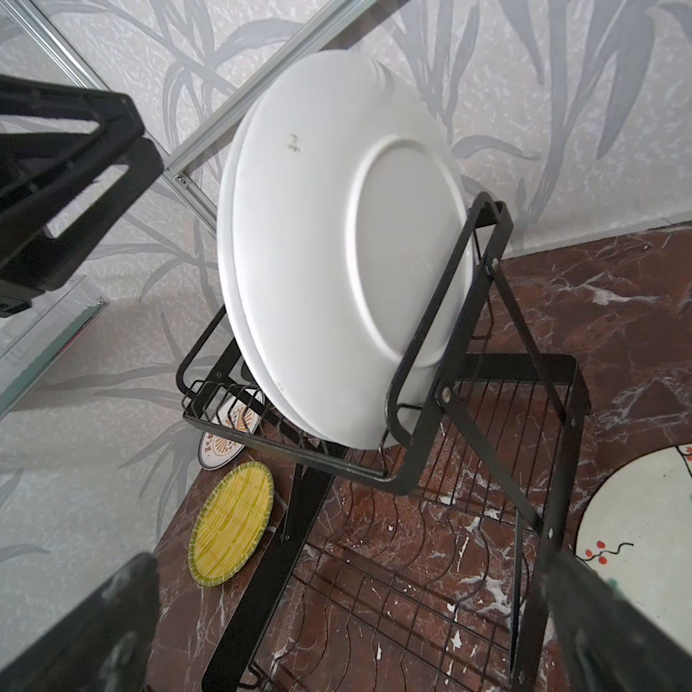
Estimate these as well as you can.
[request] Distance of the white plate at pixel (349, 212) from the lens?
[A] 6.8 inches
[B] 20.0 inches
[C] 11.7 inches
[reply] [A]
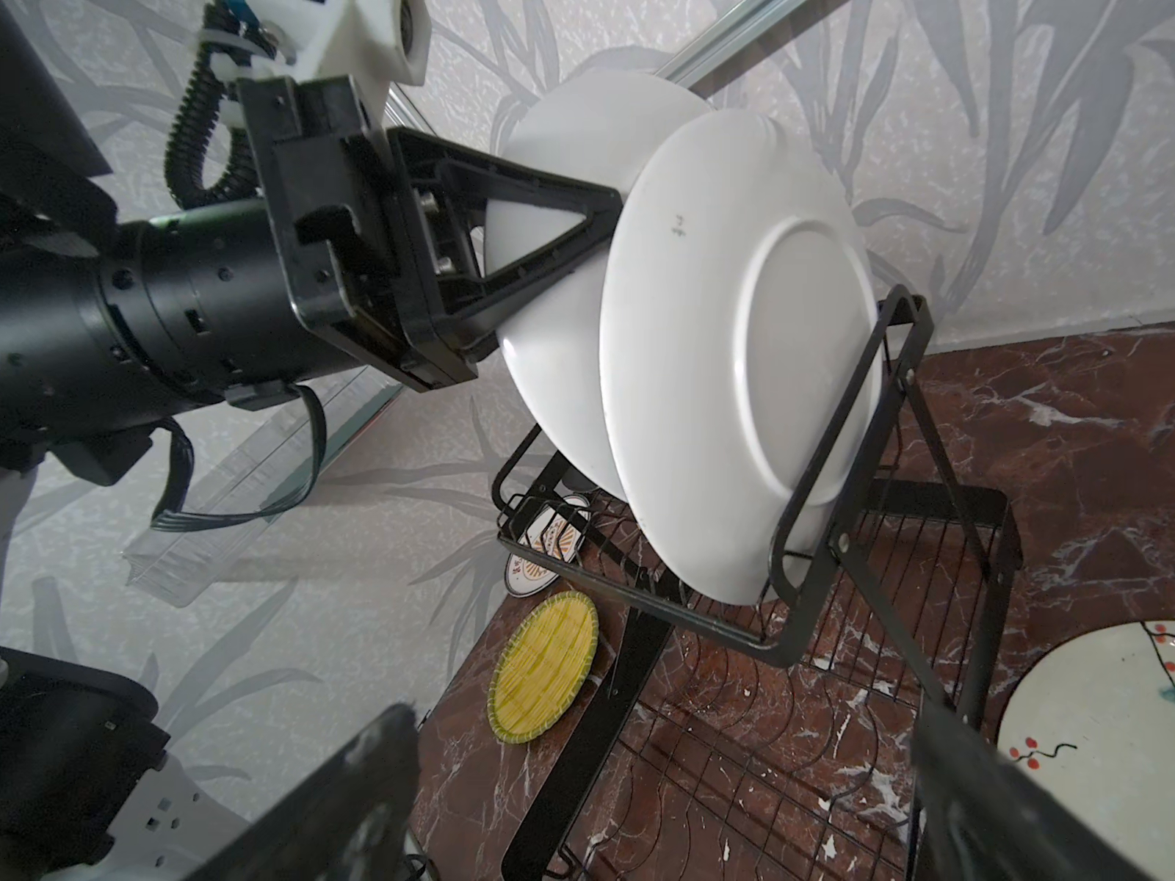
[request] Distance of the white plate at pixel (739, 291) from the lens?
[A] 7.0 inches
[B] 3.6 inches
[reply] [A]
